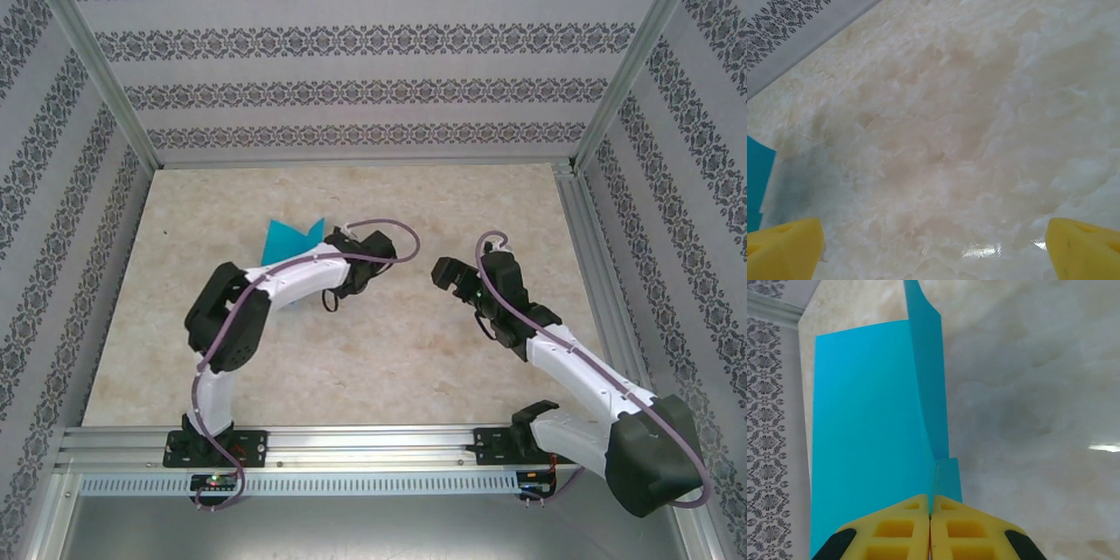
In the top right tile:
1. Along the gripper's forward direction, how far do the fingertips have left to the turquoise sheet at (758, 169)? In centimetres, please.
21.1
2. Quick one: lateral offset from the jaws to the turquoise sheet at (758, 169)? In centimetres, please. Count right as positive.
-25.3
